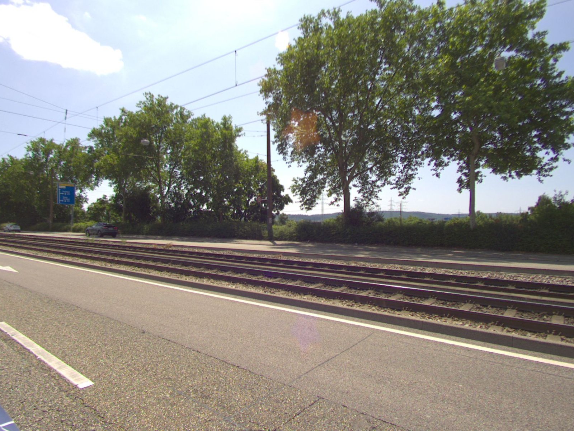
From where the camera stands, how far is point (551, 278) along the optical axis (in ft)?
32.5

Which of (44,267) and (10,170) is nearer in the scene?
(44,267)

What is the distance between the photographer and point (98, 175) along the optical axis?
45.3 m

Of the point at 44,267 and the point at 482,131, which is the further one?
the point at 482,131

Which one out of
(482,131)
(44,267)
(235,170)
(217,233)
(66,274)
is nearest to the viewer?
(66,274)

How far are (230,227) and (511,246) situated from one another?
23.0m

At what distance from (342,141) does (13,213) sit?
73.8 metres

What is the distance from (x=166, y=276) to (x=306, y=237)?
2017 cm

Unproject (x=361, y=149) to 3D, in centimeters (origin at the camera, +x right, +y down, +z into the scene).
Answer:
(521, -455, 2571)

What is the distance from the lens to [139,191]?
53.5 m

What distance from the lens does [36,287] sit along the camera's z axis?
307 inches

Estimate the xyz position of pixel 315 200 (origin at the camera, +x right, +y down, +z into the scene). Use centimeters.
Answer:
(256, -133, 3279)

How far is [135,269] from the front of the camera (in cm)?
1160

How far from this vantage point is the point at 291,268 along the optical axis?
462 inches

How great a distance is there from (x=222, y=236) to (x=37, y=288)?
91.0 ft

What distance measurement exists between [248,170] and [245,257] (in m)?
23.2

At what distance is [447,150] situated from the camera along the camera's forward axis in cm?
2442

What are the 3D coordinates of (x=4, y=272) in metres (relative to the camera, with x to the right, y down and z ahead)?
(-8.56, 1.69, 10.29)

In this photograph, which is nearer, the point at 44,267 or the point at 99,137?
the point at 44,267

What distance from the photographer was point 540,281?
9830mm

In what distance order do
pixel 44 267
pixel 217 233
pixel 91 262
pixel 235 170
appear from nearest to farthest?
pixel 44 267, pixel 91 262, pixel 217 233, pixel 235 170

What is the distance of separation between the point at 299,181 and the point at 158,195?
79.7 ft

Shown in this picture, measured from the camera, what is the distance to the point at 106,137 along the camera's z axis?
160 feet
